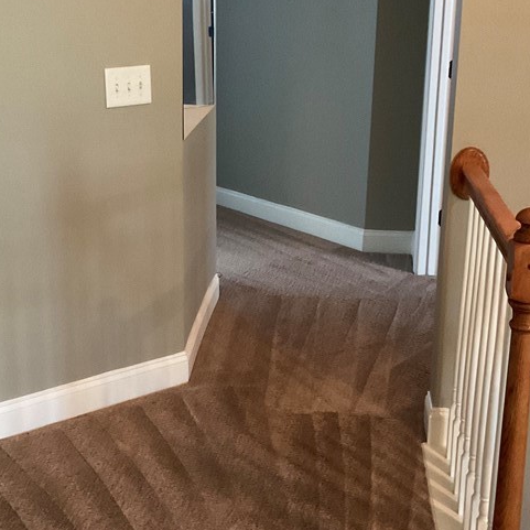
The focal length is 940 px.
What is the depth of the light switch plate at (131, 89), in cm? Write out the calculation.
Edge pixels: (104, 87), (151, 87)
True span ≈ 15.6 cm
Span in the image = 151 − 104 = 47 px
Depth = focal length × true span / span in the image = 940 × 15.6 / 47 = 312.0 cm
